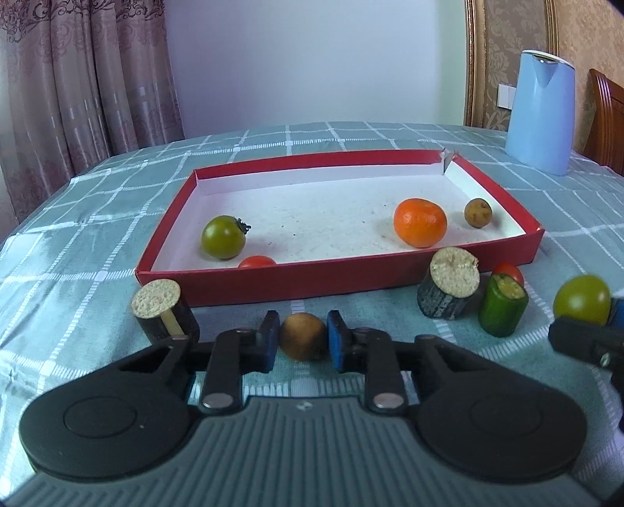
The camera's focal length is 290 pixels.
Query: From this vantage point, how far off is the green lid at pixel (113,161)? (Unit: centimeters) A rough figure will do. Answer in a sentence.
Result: I can't see the green lid here.
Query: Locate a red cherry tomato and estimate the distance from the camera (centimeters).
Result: (508,273), 16 cm
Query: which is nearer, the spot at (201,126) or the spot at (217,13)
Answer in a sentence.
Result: That would be the spot at (217,13).
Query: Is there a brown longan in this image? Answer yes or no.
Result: yes
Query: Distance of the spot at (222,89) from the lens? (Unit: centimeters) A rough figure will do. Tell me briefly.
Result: 107 cm from the camera.
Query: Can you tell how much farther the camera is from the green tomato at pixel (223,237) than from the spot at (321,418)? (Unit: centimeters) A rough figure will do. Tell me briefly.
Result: Around 16 cm deeper.
